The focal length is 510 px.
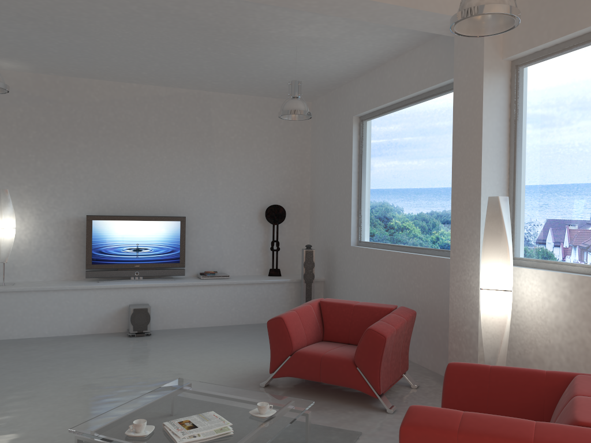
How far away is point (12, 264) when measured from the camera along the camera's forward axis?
6.94 meters

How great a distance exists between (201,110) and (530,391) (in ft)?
20.4

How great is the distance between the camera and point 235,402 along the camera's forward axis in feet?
11.7

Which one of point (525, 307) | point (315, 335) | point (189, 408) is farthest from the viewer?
point (315, 335)

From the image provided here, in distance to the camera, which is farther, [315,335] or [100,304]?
[100,304]

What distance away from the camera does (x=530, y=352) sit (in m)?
4.16

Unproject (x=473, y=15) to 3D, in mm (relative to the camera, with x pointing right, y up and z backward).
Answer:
(967, 1121, -2780)

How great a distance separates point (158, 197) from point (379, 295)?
356 cm

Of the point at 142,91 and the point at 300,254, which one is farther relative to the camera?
the point at 300,254

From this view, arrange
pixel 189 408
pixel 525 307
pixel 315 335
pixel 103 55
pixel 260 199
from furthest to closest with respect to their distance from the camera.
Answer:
pixel 260 199, pixel 103 55, pixel 315 335, pixel 525 307, pixel 189 408

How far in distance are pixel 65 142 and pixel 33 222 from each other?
118 cm

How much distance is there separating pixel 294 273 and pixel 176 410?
510 cm

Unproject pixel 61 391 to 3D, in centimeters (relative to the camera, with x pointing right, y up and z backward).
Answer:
(-209, -152, -457)

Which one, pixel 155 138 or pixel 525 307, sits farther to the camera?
pixel 155 138

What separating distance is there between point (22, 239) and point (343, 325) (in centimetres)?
468

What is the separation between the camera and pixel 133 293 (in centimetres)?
694

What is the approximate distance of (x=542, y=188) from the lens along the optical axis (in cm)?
423

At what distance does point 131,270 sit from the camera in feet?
23.9

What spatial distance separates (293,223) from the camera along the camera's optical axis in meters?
8.41

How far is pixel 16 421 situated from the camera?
389 cm

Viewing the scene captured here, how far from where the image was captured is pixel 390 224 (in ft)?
21.0

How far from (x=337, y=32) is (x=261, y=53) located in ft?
3.61

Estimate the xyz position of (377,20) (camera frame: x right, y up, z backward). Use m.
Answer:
(0.70, 1.74, -4.42)
